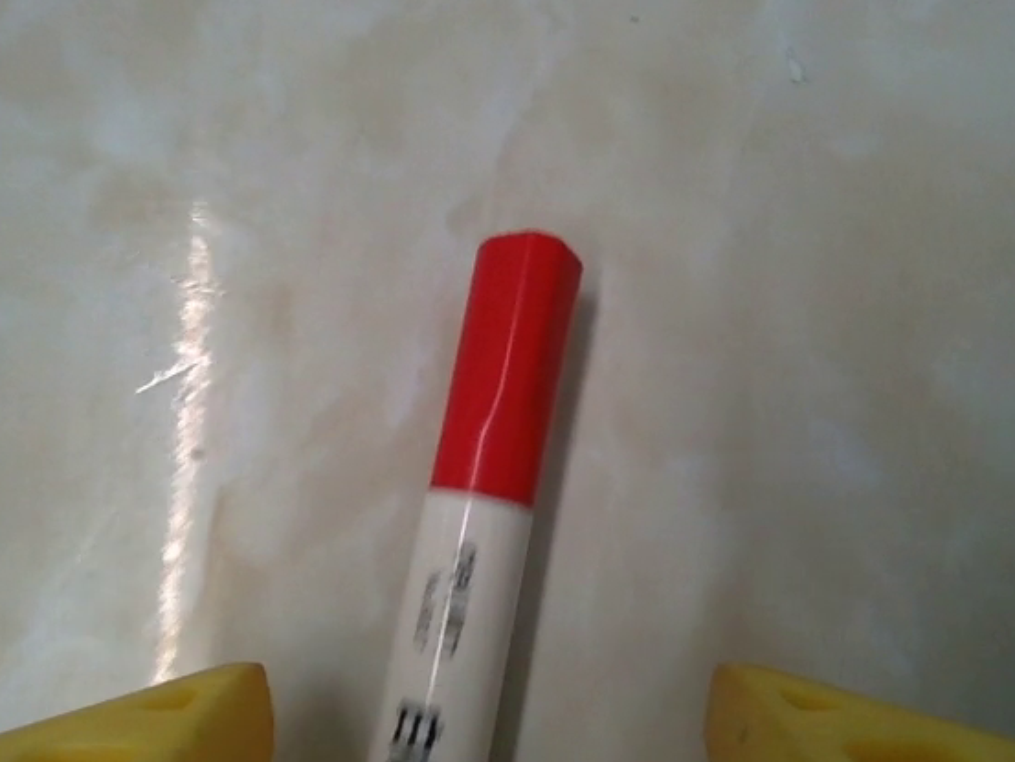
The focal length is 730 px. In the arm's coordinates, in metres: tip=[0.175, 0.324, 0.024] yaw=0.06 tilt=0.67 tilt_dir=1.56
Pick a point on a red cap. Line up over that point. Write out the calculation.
Red cap: pixel (505, 358)
Where the gripper would land: (490, 701)
Error right in the image ≈ 0.003 m
Error up in the image ≈ 0.046 m
Image right, in the arm's axes = (cos(yaw), sin(yaw)) = (cos(0.06), sin(0.06)) = (0.998, 0.060)
Image up, in the arm's axes = (-sin(yaw), cos(yaw)) = (-0.060, 0.998)
Move = error right × image right + error up × image up = 0.003 × (0.998, 0.060) + 0.046 × (-0.060, 0.998) = (0.000, 0.046) m
Target = tip + move = (0.175, 0.324) + (0.000, 0.046) = (0.175, 0.370) m
Distance to move = √(0.000² + 0.046²) = 0.046 m
Lined up before moving (within 0.02 m)? 0.046 ≥ 0.02, so no
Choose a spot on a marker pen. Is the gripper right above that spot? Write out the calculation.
Marker pen: pixel (450, 680)
Where the gripper would land: (490, 701)
Error right in the image ≈ -0.005 m
Error up in the image ≈ 0.003 m
Image right, in the arm's axes = (cos(yaw), sin(yaw)) = (cos(0.06), sin(0.06)) = (0.998, 0.060)
Image up, in the arm's axes = (-sin(yaw), cos(yaw)) = (-0.060, 0.998)
Move = error right × image right + error up × image up = -0.005 × (0.998, 0.060) + 0.003 × (-0.060, 0.998) = (-0.005, 0.003) m
Target = tip + move = (0.175, 0.324) + (-0.005, 0.003) = (0.170, 0.327) m
Distance to move = √((-0.005)² + 0.003²) = 0.006 m
Lined up (within 0.02 m)? 0.006 < 0.02, so yes
